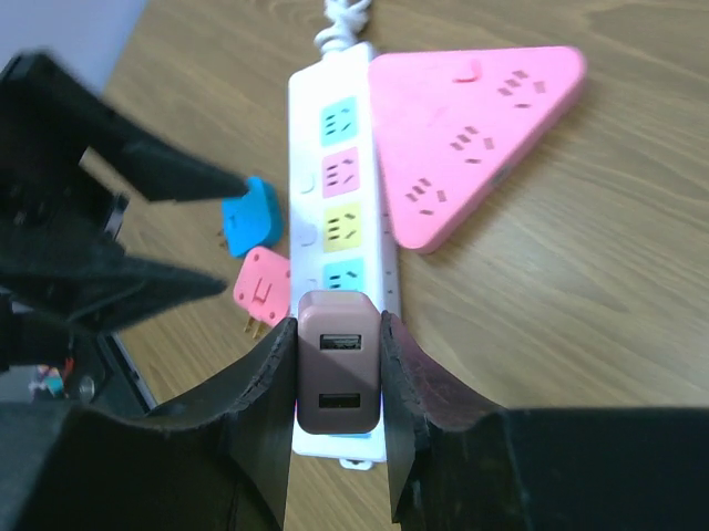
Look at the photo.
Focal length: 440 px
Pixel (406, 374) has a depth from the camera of 9.3 centimeters.
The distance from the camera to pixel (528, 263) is 26.8 centimeters.
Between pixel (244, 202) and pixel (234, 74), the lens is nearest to pixel (244, 202).
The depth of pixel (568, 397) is 24.5 centimeters.
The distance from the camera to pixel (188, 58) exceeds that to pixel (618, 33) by 25.1 centimeters.
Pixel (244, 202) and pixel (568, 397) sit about 29.7 centimeters from each other.
